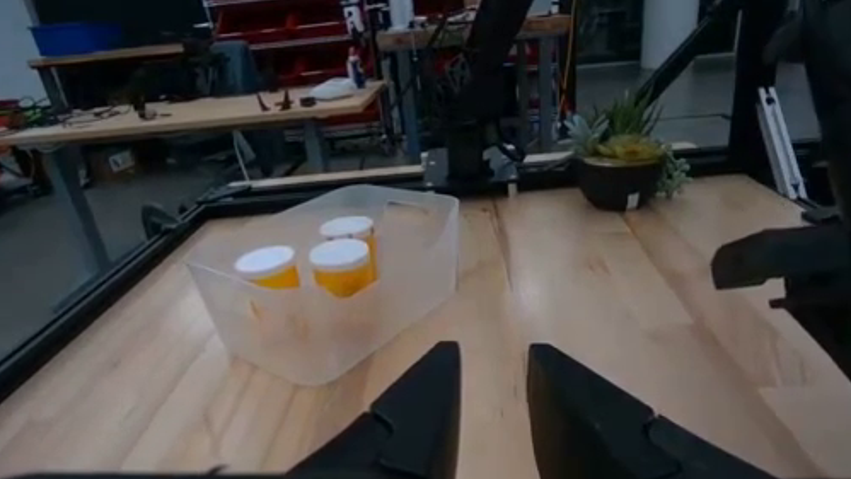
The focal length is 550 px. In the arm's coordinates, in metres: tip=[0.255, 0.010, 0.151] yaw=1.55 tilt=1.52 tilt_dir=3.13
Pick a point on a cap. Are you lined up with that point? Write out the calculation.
Cap: pixel (352, 227)
Spot straight below the gripper: below the picture
Error right in the picture ≈ -0.105 m
Error up in the picture ≈ 0.355 m
Picture right, in the arm's axes = (cos(yaw), sin(yaw)) = (cos(1.55), sin(1.55)) = (0.021, 1.000)
Picture up, in the arm's axes = (-sin(yaw), cos(yaw)) = (-1.000, 0.021)
Move = error right × picture right + error up × picture up = -0.105 × (0.021, 1.000) + 0.355 × (-1.000, 0.021) = (-0.357, -0.098) m
New position = tip + move = (0.255, 0.010) + (-0.357, -0.098) = (-0.102, -0.088) m
Distance to move = √((-0.357)² + (-0.098)²) = 0.370 m
Lined up (within 0.02 m)? 0.370 ≥ 0.02, so no
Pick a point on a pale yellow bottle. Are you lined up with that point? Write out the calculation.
Pale yellow bottle: pixel (340, 258)
Spot straight below the gripper: below the picture
Error right in the picture ≈ -0.105 m
Error up in the picture ≈ 0.297 m
Picture right, in the arm's axes = (cos(yaw), sin(yaw)) = (cos(1.55), sin(1.55)) = (0.021, 1.000)
Picture up, in the arm's axes = (-sin(yaw), cos(yaw)) = (-1.000, 0.021)
Move = error right × picture right + error up × picture up = -0.105 × (0.021, 1.000) + 0.297 × (-1.000, 0.021) = (-0.299, -0.099) m
New position = tip + move = (0.255, 0.010) + (-0.299, -0.099) = (-0.044, -0.089) m
Distance to move = √((-0.299)² + (-0.099)²) = 0.315 m
Lined up (within 0.02 m)? 0.315 ≥ 0.02, so no
